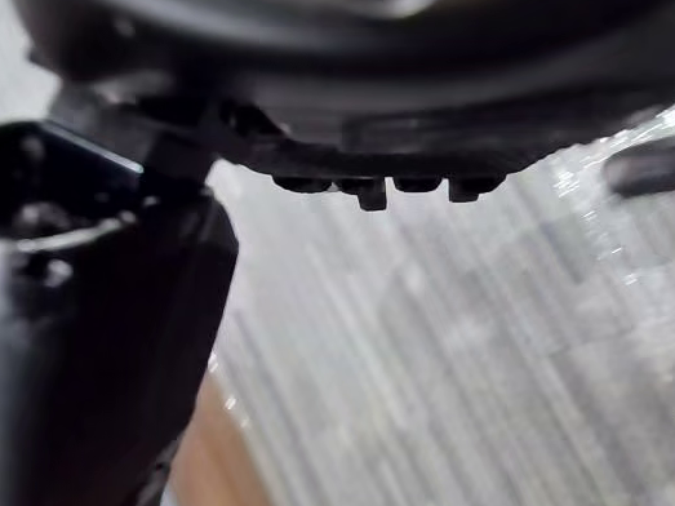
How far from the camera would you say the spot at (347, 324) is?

Depth: 0.774 m.

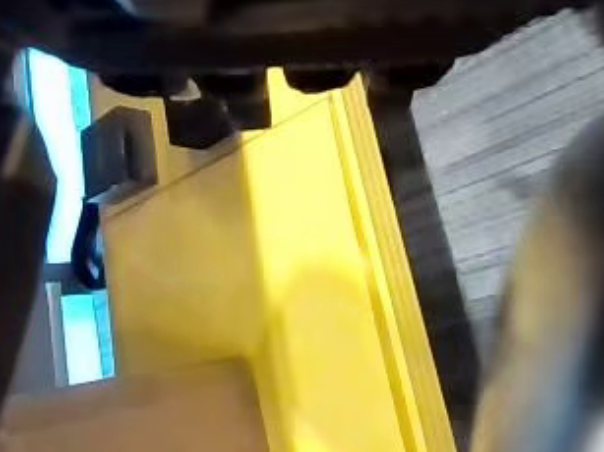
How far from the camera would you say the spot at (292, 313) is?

Depth: 0.631 m.

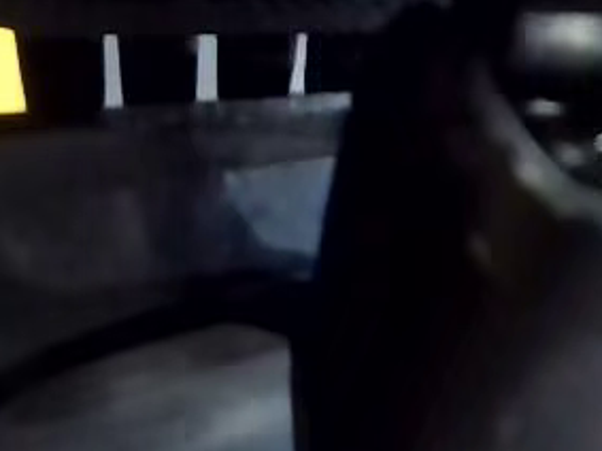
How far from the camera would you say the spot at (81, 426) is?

Depth: 0.103 m.

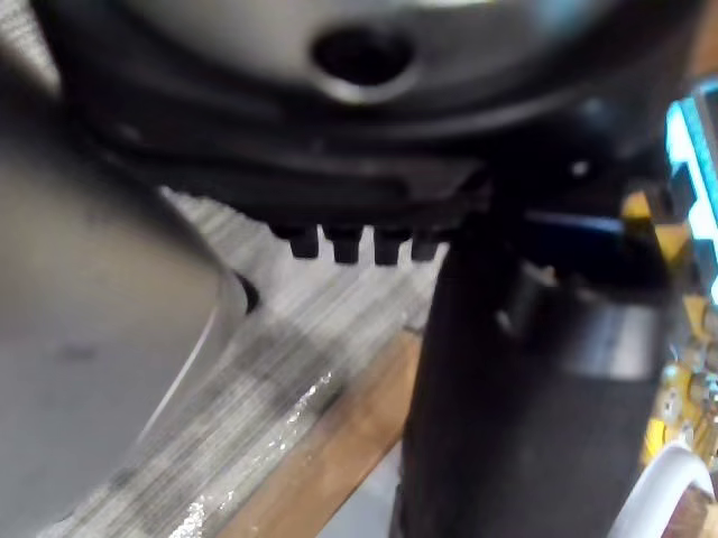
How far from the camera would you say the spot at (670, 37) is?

Depth: 0.047 m.

